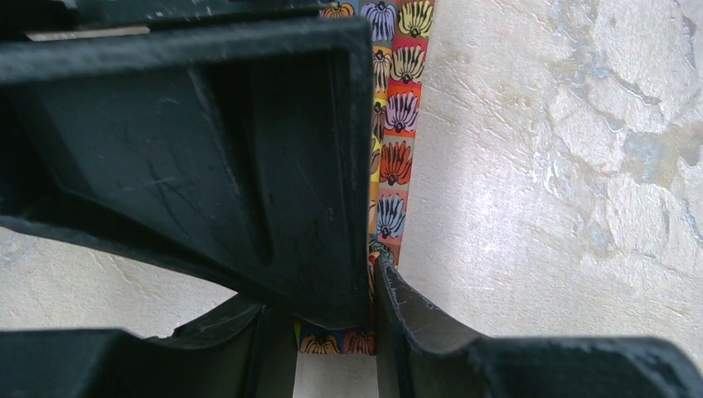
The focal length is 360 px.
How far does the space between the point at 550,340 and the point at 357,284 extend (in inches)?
2.42

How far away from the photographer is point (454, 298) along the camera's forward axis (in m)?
0.16

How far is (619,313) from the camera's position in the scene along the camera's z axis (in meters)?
0.16

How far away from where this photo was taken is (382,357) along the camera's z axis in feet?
0.38

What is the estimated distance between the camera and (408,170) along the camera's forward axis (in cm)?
16.0

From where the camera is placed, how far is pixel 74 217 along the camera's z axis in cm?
6.7

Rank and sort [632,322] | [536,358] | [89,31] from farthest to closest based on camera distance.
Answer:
[632,322] → [89,31] → [536,358]

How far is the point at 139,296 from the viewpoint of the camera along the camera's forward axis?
6.09 inches

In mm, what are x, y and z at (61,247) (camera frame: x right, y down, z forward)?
(-130, 21, 156)

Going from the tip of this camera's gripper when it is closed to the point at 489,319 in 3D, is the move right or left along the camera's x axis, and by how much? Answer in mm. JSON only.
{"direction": "right", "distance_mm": 66}

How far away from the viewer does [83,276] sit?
15.5 centimetres

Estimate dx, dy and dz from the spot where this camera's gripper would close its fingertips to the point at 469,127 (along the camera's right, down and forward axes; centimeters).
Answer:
(6.0, -5.8, 1.6)

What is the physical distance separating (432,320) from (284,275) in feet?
0.12

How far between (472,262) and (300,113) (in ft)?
0.40

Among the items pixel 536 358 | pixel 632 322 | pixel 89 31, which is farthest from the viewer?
pixel 632 322

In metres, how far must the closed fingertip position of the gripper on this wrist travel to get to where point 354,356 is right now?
0.04

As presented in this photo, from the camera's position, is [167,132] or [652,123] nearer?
[167,132]

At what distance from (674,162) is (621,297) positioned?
0.221ft

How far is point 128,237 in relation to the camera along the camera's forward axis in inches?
2.81

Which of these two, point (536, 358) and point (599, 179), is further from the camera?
point (599, 179)

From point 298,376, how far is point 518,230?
116 mm

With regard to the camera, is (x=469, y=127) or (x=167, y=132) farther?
(x=469, y=127)

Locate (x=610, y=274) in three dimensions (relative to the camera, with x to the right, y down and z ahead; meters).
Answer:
(0.114, 0.033, 0.158)

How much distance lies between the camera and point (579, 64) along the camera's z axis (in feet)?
0.55

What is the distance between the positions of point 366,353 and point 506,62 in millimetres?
146

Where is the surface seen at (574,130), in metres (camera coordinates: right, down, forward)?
(0.102, -0.032, 0.165)

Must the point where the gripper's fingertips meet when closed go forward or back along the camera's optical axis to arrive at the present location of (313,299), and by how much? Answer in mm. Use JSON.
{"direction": "back", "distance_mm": 55}
